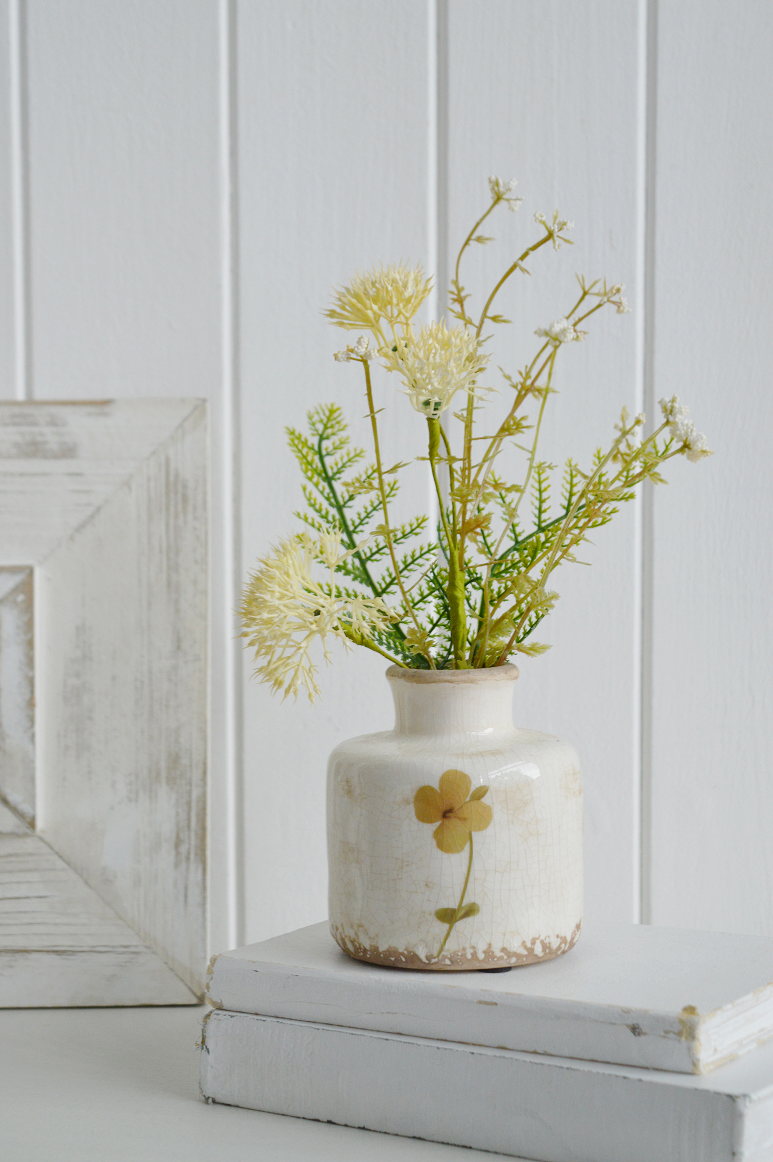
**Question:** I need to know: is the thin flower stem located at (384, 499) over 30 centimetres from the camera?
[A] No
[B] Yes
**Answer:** B

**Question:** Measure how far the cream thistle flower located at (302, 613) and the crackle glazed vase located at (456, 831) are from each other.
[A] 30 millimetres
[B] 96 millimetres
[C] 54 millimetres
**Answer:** B

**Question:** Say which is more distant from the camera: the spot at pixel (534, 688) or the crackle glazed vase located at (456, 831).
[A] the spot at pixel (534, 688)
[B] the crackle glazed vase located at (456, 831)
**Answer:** A

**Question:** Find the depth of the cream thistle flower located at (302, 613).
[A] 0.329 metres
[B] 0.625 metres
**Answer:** B

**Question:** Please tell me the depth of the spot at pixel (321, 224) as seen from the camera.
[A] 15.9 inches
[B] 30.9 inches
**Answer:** B

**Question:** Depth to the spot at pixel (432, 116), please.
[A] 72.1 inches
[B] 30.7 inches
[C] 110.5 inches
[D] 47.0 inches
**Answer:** B

